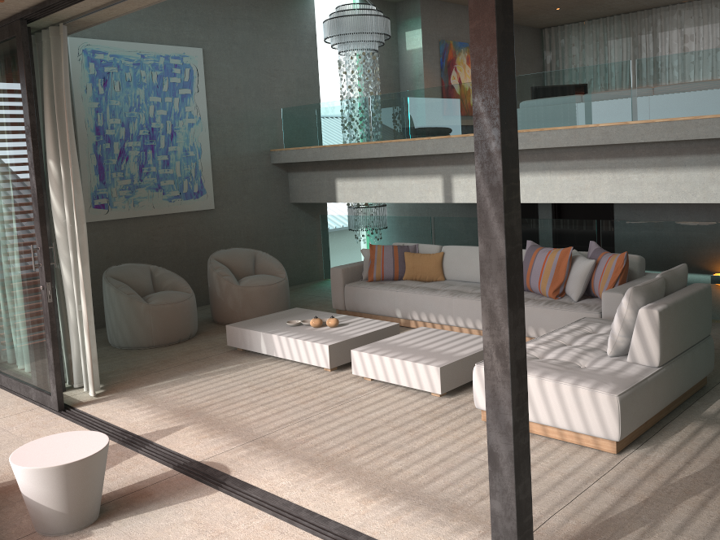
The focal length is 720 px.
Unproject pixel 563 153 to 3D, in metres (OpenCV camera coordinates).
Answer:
(2.07, -1.19, 7.21)

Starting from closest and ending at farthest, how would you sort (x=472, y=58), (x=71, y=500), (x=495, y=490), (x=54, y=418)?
(x=472, y=58), (x=495, y=490), (x=71, y=500), (x=54, y=418)

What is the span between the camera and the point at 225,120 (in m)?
9.39

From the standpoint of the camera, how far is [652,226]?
7210 millimetres

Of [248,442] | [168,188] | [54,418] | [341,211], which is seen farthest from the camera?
[341,211]

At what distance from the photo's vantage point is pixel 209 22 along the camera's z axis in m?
9.09

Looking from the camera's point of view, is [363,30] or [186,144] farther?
[363,30]

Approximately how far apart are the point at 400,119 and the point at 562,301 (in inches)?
127

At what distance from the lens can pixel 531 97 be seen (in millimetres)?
7257

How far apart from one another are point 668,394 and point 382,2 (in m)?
8.67

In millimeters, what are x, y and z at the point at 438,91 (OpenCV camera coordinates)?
(898, -2033, 8058)

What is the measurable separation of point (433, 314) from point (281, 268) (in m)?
2.21

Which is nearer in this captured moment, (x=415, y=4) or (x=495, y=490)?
(x=495, y=490)

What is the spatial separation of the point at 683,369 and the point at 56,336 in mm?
4459

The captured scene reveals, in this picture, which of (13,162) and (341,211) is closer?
(13,162)

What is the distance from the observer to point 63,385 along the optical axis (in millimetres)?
6037

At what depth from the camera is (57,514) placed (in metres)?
3.67

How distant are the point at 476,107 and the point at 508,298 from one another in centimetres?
74

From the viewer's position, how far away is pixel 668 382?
14.9ft

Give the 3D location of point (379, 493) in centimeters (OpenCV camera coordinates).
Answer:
(10, 118, 390)

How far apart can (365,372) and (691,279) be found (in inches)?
139

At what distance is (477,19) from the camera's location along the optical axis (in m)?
2.65

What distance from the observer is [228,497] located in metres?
4.01
